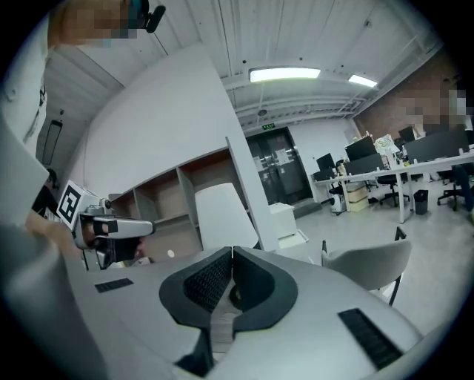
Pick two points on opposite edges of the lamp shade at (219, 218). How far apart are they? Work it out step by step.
Real size ≈ 12.6 cm
Endpoints: (199, 222), (246, 214)
Size in pixels = √((246 - 199)² + (222 - 214)²) = 48 px
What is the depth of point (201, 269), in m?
0.067
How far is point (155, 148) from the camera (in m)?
0.635
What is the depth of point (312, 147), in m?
2.943
